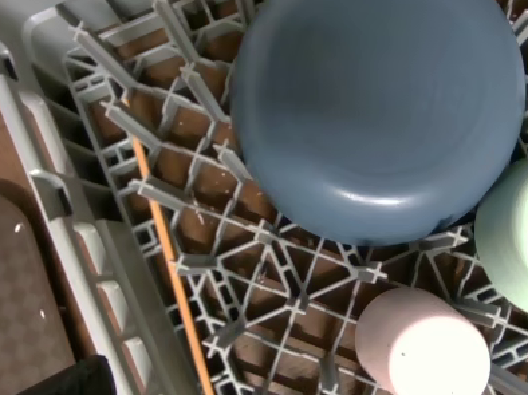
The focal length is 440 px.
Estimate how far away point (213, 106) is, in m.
0.31
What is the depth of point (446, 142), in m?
0.25
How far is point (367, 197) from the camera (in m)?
0.26
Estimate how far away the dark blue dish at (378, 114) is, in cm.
27.3
